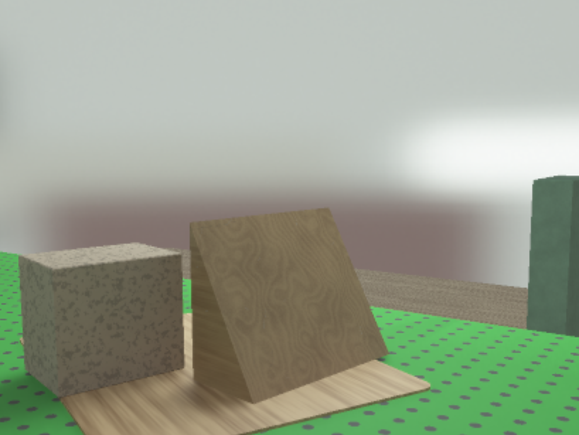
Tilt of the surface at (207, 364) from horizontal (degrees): 90
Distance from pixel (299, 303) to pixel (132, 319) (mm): 121
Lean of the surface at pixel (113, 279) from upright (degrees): 0
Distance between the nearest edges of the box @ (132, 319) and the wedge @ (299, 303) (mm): 23
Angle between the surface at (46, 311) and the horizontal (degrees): 90
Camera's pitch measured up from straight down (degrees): 84
